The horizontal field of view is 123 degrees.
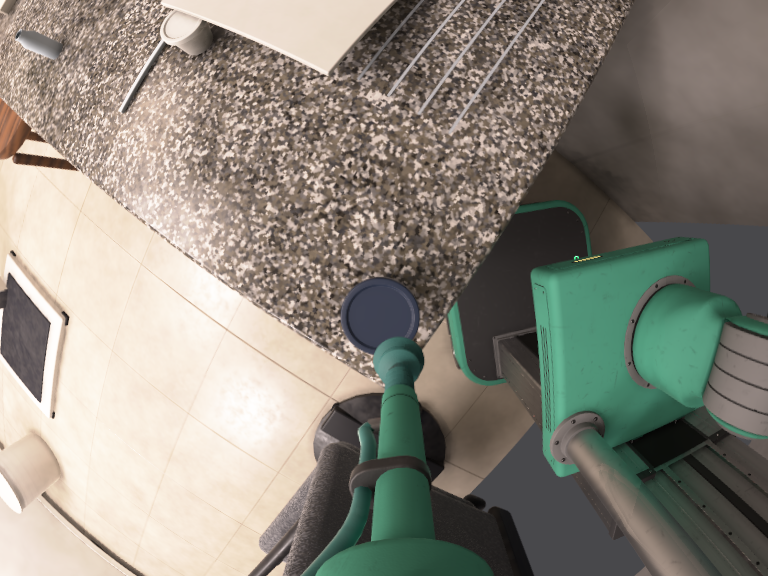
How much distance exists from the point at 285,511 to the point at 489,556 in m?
0.574

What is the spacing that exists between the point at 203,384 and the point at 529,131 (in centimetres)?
152.5

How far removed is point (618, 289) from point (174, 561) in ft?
9.262

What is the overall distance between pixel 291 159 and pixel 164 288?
50.01 inches

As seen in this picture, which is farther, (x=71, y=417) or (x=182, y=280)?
(x=71, y=417)

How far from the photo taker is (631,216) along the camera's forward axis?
3.988 feet

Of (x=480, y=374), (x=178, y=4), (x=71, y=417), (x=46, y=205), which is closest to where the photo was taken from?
(x=178, y=4)

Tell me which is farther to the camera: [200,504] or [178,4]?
[200,504]

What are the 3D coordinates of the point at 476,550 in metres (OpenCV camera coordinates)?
(0.205, 0.582, 0.630)

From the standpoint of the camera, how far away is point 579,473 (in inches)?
20.27

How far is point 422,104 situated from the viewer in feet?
1.172

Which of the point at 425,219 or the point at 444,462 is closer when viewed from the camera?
the point at 425,219

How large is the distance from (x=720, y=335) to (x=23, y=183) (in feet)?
8.939

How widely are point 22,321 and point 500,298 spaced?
8.053 feet

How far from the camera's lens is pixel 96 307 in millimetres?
1350

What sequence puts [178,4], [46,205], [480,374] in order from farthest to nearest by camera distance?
1. [46,205]
2. [480,374]
3. [178,4]

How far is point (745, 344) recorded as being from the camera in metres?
0.222

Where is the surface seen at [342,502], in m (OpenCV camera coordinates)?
(-0.078, 0.402, 0.588)

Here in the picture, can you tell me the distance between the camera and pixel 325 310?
0.397 meters

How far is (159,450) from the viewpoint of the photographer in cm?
146.7

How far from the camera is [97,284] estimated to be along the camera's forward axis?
4.367ft

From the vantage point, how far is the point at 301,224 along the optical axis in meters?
0.382

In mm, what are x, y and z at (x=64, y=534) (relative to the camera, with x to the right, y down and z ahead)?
(-2438, 1881, 1477)
